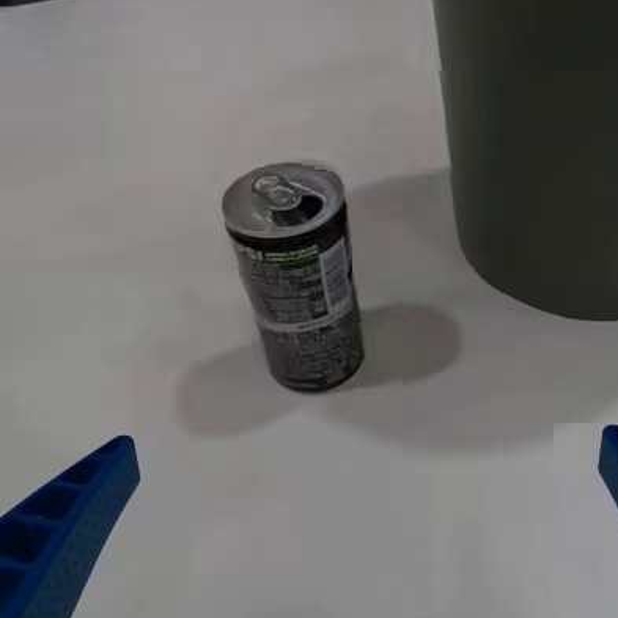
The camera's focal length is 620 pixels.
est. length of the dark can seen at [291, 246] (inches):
4.4
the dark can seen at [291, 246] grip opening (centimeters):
4.7
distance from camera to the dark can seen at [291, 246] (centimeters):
24.7
